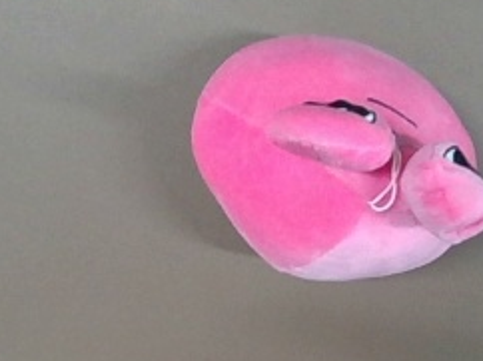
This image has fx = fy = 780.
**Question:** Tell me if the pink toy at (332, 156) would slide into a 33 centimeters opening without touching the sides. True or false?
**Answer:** True

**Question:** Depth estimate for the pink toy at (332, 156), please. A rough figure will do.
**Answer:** 0.38 meters

